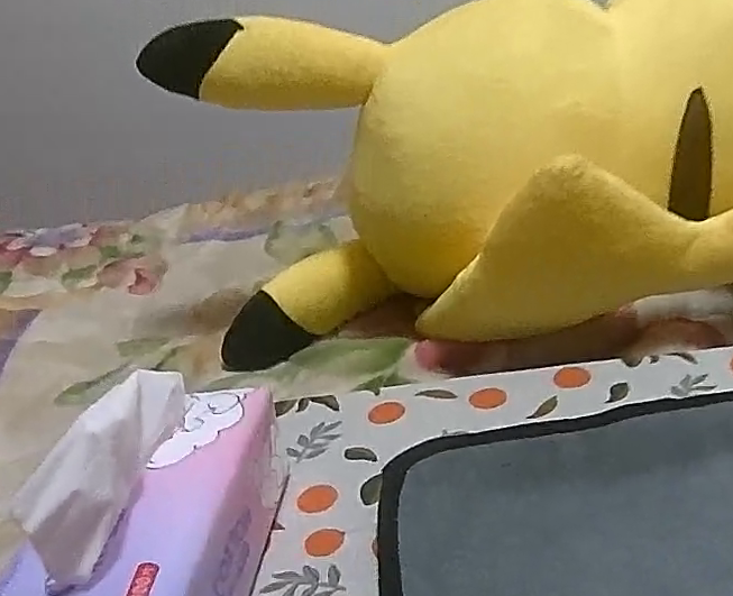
For this image, is the surface at <75, 192> less than 1 m away from the camera?
Options: No | Yes
No
which one closer to camera, the surface at <152, 0> or the surface at <255, 83>?
Options: the surface at <152, 0> | the surface at <255, 83>
the surface at <255, 83>
Estimate how far the surface at <705, 209> lies from the surface at <75, 192> in the physical scene.
Options: 3.517 m | 1.496 m | 0.976 m | 2.294 m
1.496 m
